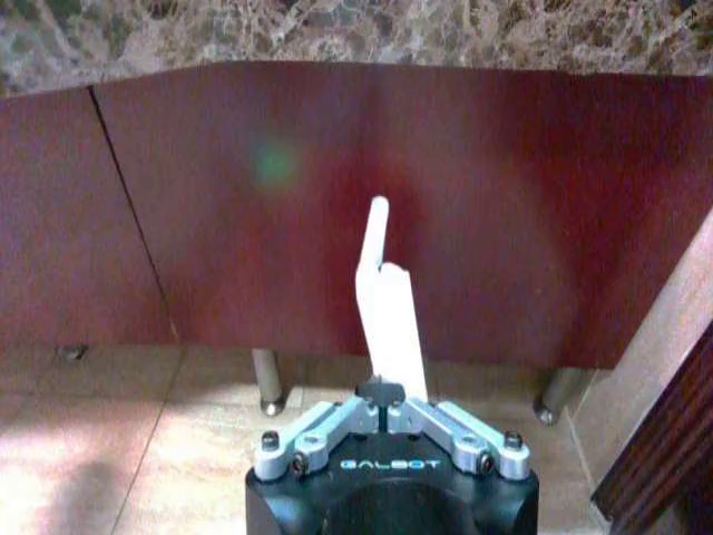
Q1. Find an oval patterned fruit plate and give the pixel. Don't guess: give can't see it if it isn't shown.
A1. can't see it

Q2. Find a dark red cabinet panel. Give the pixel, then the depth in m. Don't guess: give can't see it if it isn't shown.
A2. (536, 201), 0.460 metres

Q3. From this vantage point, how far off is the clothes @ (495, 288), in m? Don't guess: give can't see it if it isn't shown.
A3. can't see it

